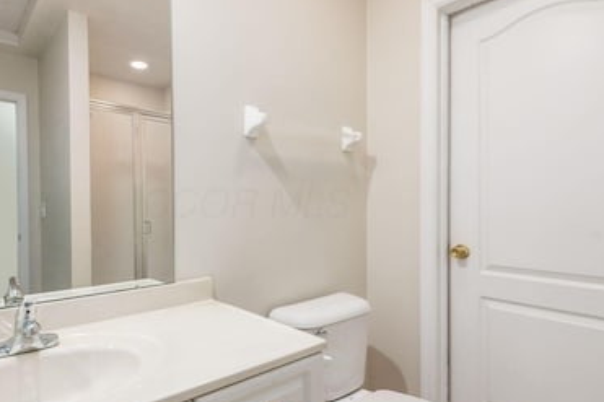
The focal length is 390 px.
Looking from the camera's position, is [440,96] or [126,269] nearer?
[126,269]

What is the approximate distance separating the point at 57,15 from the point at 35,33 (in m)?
0.09

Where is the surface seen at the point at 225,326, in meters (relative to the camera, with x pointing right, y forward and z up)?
(-0.22, 1.05, -0.35)

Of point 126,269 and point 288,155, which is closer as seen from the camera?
point 126,269

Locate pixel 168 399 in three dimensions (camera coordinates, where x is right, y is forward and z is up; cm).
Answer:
(-25, 67, -36)

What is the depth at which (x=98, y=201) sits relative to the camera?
1106 mm

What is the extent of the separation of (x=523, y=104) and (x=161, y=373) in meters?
1.64

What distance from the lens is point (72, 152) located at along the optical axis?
41.2 inches

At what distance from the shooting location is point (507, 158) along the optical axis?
1.71 meters

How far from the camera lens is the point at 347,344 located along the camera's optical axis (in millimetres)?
1580

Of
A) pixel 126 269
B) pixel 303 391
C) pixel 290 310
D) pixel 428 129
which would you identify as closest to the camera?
pixel 303 391

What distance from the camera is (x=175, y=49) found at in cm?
125

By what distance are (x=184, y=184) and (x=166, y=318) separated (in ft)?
1.44

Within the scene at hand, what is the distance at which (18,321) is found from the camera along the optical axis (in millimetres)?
834

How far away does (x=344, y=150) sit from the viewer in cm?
190

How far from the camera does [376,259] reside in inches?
79.1

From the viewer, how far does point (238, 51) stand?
144 cm

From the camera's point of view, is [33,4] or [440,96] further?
[440,96]

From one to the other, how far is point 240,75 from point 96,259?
835 millimetres

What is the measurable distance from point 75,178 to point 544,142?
1.68m

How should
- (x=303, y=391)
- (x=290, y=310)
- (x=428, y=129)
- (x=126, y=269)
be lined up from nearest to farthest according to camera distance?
(x=303, y=391) < (x=126, y=269) < (x=290, y=310) < (x=428, y=129)

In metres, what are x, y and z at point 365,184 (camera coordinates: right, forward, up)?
(0.30, 2.03, 0.08)

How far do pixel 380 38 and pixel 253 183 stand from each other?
3.46 feet
